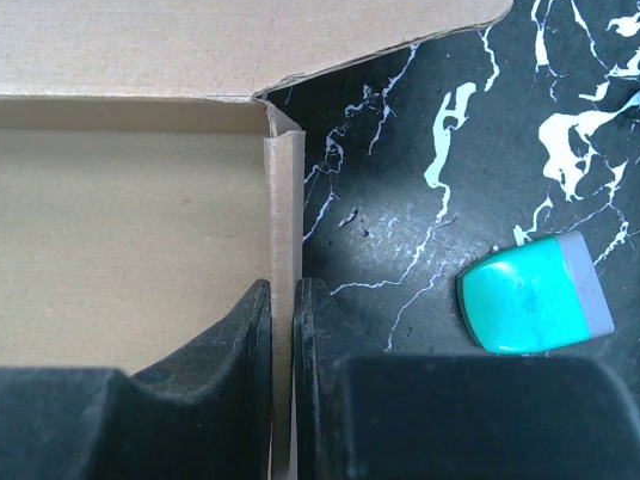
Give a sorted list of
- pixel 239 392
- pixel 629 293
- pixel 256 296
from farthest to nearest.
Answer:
1. pixel 629 293
2. pixel 256 296
3. pixel 239 392

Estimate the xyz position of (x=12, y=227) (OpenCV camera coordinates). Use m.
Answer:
(-0.116, -0.005, 0.173)

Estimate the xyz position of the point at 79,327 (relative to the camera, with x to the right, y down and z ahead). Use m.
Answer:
(-0.093, 0.034, 0.180)

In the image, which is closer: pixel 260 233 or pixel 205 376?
pixel 205 376

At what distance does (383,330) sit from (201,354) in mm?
143

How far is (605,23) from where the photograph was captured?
0.699ft

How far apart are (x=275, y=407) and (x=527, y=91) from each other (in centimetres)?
18.1

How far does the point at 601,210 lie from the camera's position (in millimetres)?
207

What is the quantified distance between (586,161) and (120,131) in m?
0.195

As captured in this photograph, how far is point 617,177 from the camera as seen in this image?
207mm

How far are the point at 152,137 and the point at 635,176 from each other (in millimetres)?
202

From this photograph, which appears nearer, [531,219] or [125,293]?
[125,293]

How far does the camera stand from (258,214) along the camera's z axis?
16.6 cm

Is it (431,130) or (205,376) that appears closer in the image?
(205,376)

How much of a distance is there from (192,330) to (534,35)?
0.200 m

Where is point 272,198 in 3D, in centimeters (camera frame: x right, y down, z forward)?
(-1.2, -1.0, 11.7)

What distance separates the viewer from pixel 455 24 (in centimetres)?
10.8

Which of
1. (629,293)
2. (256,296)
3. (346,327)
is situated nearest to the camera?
(346,327)

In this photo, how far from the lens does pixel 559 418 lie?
3.2cm

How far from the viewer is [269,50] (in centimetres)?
11.4

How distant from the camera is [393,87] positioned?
0.732ft

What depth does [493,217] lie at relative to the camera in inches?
8.37

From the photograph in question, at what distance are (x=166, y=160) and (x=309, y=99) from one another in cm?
9.0
